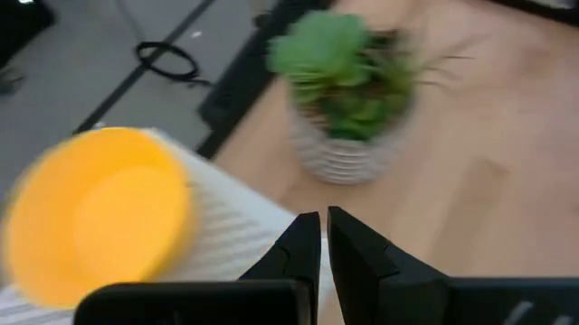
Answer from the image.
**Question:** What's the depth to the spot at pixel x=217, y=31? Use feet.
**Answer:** 5.4 feet

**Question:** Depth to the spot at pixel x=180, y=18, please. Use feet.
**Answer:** 5.6 feet

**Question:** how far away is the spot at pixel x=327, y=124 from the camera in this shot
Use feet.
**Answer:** 0.9 feet

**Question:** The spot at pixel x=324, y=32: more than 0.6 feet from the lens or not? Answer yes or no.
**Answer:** yes

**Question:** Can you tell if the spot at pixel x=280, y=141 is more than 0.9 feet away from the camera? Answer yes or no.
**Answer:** yes

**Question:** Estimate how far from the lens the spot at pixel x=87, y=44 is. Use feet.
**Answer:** 5.5 feet

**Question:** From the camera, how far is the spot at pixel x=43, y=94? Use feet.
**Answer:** 5.1 feet

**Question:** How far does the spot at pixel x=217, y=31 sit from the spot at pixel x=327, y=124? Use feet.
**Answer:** 5.3 feet

